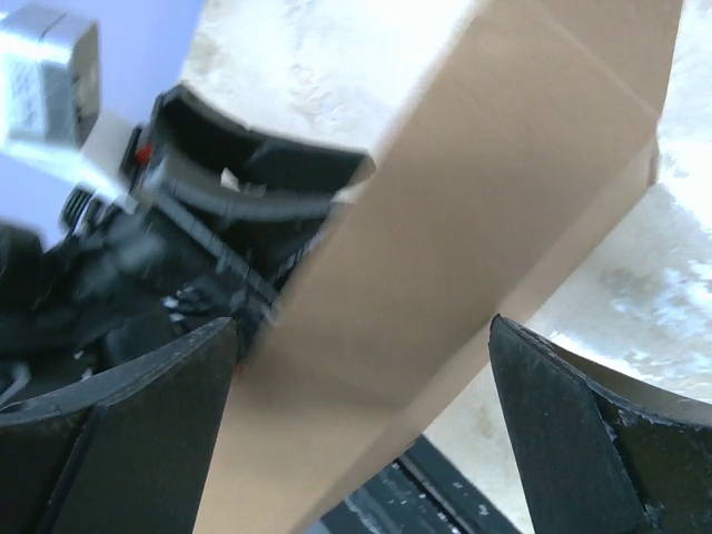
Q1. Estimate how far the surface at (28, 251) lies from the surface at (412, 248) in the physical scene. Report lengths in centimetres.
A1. Approx. 17.5 cm.

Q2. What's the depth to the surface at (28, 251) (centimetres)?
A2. Approx. 19.3 cm.

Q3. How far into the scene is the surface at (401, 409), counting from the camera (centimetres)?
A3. Approx. 16.0 cm.

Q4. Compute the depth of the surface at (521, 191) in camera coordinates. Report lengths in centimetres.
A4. Approx. 12.4 cm.

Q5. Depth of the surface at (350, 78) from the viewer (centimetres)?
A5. Approx. 38.2 cm.

